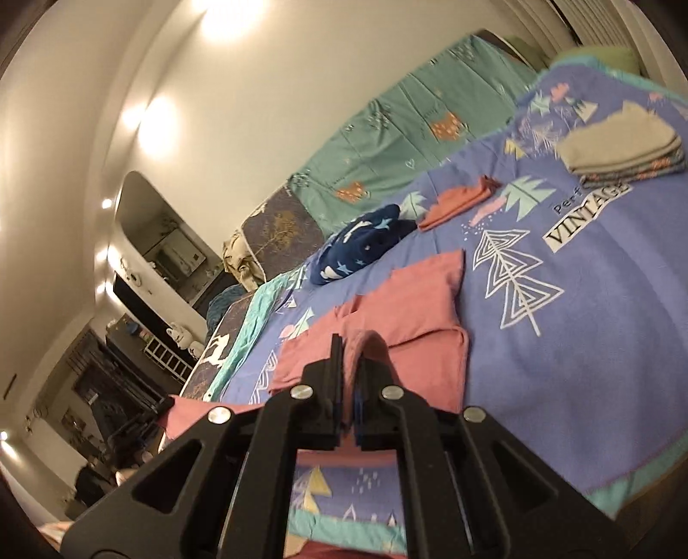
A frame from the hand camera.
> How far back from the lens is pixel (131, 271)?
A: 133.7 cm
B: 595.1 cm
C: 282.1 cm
C
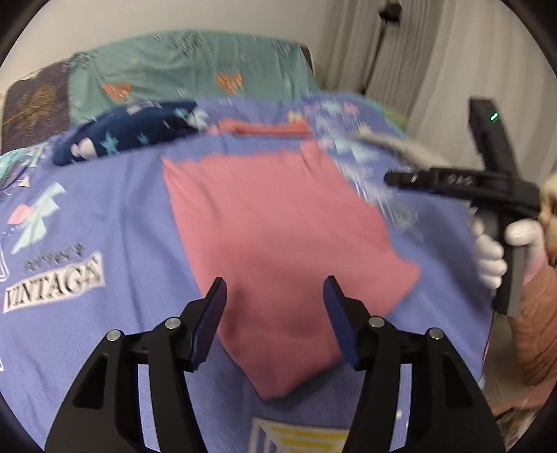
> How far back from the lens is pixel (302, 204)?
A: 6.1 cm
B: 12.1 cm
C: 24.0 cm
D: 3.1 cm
C
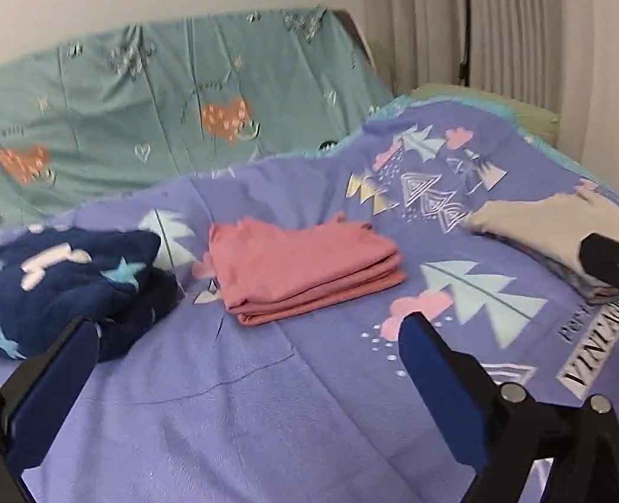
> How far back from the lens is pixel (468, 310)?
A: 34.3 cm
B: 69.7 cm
A
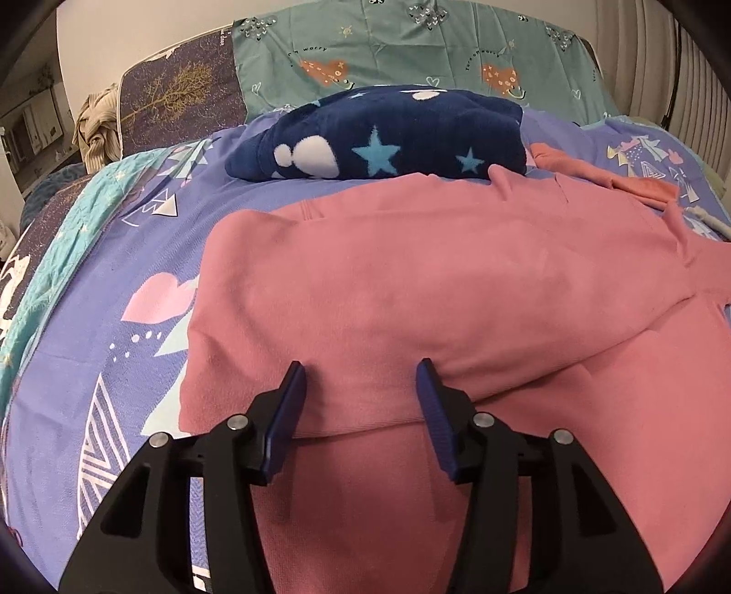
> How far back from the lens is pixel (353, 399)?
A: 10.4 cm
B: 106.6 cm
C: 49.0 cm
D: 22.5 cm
A
